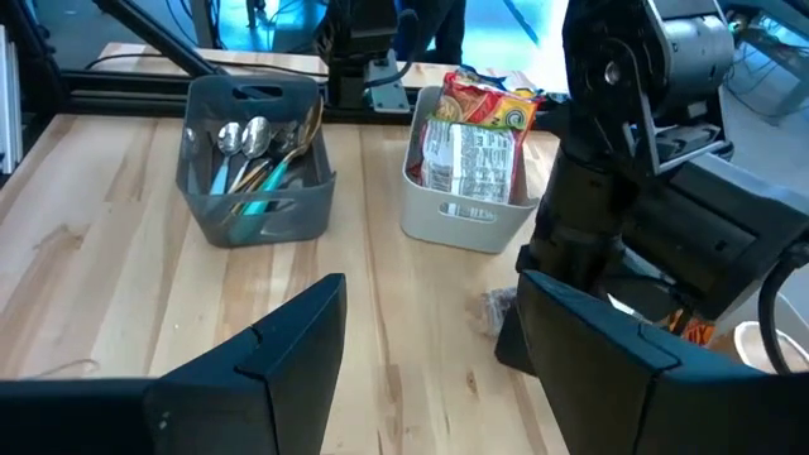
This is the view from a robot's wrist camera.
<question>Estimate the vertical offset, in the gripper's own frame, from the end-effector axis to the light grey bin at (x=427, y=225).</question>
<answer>down 3.7 in</answer>
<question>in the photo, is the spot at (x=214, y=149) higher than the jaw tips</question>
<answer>yes</answer>
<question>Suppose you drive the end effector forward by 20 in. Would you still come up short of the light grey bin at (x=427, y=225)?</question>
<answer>no</answer>
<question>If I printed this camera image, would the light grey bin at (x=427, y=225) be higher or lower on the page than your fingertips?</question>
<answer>higher</answer>
